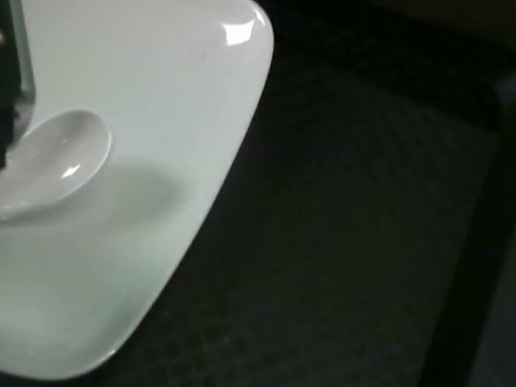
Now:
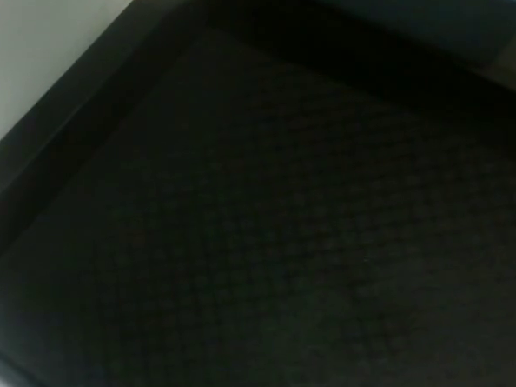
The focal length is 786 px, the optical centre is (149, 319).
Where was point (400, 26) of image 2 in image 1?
out of view
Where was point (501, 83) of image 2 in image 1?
out of view
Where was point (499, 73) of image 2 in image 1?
out of view
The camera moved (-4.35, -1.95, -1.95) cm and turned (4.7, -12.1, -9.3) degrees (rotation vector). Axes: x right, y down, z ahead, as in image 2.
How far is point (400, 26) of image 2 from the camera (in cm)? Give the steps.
Same point in image 1: out of view, so can't triangulate
Depth ~ 47.5 cm
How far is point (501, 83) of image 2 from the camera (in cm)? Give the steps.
Same point in image 1: out of view, so can't triangulate
Depth ~ 45.8 cm
